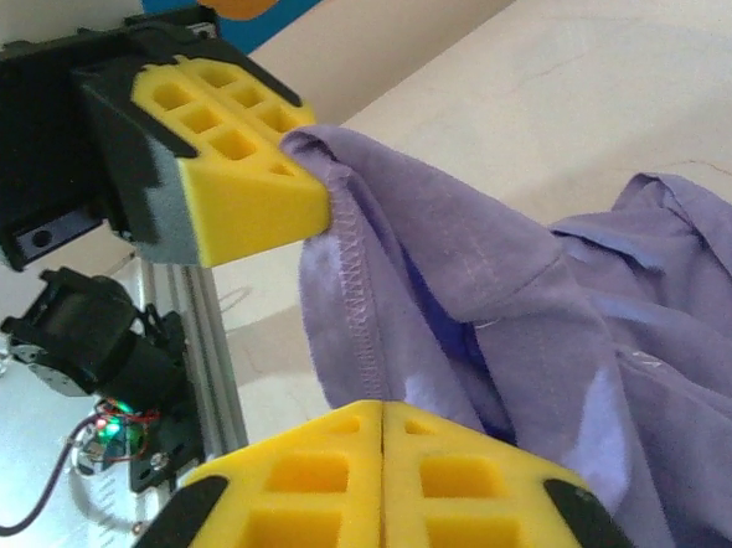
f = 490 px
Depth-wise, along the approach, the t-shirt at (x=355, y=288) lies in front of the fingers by 48 millimetres.
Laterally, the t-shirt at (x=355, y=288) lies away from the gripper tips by 8 millimetres to the left.
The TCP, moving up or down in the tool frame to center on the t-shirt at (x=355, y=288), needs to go 2 millimetres up.
